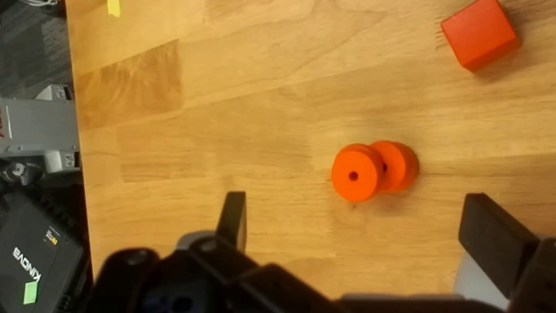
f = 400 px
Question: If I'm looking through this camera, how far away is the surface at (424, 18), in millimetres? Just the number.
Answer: 287

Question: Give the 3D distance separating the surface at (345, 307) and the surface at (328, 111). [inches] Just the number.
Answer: 10.2

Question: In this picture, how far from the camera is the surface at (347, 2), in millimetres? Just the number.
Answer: 322

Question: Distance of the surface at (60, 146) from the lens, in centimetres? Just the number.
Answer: 169.1

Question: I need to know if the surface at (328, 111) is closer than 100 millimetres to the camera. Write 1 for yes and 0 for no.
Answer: 0

